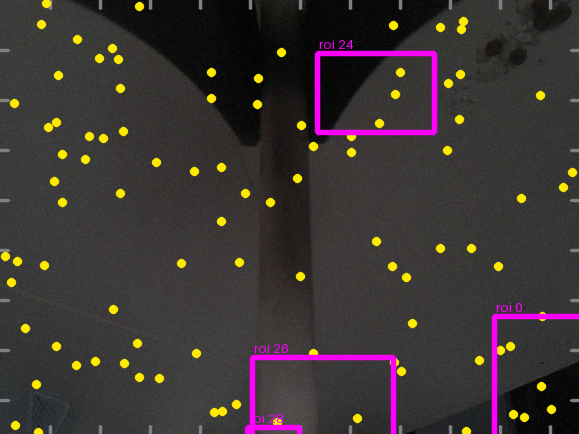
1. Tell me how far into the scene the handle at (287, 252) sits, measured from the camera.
~0.080 meters
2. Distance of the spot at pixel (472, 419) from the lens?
~1.247 meters
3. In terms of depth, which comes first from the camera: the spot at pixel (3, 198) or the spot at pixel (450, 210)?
the spot at pixel (450, 210)
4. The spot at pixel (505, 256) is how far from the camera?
~0.341 meters
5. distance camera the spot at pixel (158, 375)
~0.752 meters
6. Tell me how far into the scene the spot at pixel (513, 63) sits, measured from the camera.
~0.232 meters
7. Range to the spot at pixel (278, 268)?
~0.080 meters
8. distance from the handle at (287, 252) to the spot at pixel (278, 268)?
~0.003 meters
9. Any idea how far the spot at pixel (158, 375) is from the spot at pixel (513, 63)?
~0.699 meters
